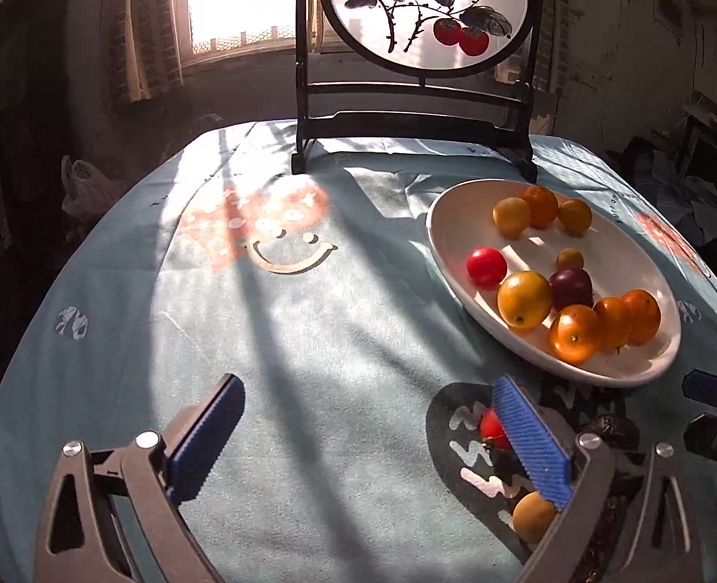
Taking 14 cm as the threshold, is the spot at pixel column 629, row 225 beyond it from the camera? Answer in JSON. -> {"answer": true}
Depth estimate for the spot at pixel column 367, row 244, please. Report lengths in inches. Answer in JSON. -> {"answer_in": 10.5}
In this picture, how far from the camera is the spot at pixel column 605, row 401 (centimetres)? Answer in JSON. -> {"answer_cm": 15.3}
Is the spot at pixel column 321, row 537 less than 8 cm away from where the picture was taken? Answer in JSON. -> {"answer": false}
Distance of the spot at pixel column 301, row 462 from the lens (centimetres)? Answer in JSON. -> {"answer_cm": 14.2}
